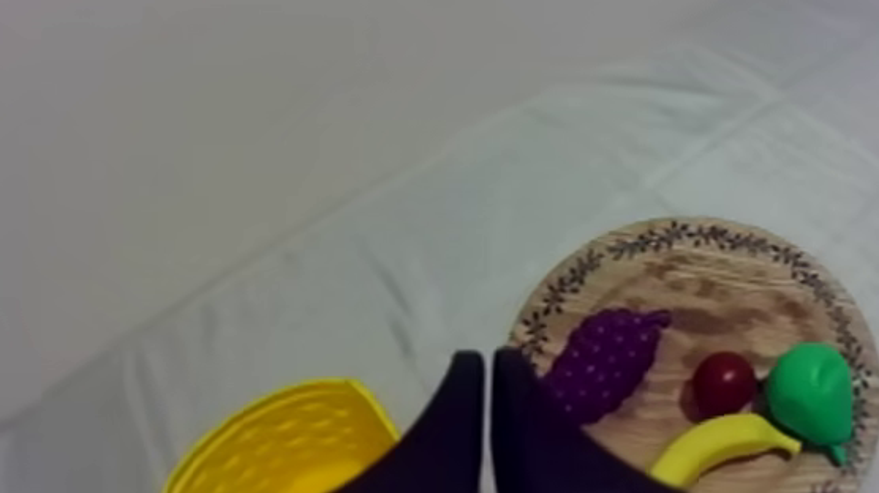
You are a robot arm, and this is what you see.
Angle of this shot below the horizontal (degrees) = 49°
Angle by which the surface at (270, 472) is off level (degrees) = 80°
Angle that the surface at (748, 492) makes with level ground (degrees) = 14°
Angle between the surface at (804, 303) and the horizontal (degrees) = 15°
